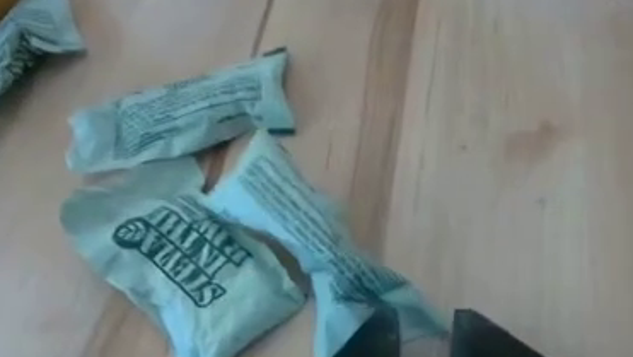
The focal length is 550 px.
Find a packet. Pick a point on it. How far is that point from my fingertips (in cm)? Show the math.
Where the fingertips would meet: pixel (427, 333), depth: about 11.0 cm
Packet: pixel (173, 120), depth: about 13.5 cm
Forward = object depth - fingertip depth = 13.5 - 11.0 = 2.5 cm
Right of the fingertips: about -6.0 cm
Down from the fingertips: about -4.8 cm
Total distance = sqrt(forward^2 + right^2 + down^2) = sqrt(2.5^2 + (-6.0)^2 + (-4.8)^2) = 8.1 cm
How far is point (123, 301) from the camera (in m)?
0.125
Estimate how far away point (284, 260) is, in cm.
11.9
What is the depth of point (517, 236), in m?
0.120
